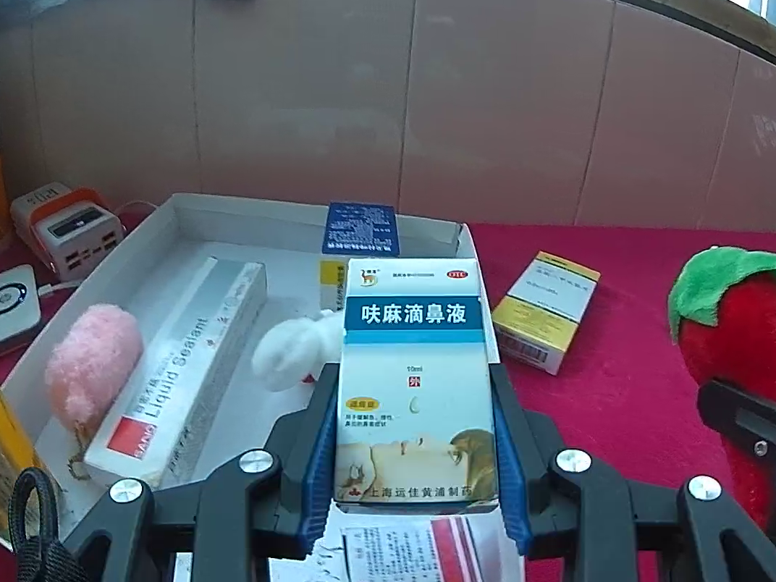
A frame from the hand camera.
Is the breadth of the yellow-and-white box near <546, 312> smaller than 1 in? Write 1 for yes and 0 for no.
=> 0
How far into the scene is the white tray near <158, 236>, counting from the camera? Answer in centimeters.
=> 32.1 cm.
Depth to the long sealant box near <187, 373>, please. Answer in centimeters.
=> 19.9 cm.
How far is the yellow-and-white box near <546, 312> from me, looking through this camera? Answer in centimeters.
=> 29.5 cm.
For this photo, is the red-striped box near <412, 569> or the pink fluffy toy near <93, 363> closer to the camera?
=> The red-striped box.
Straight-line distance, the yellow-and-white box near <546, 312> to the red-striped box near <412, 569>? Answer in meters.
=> 0.201 m.
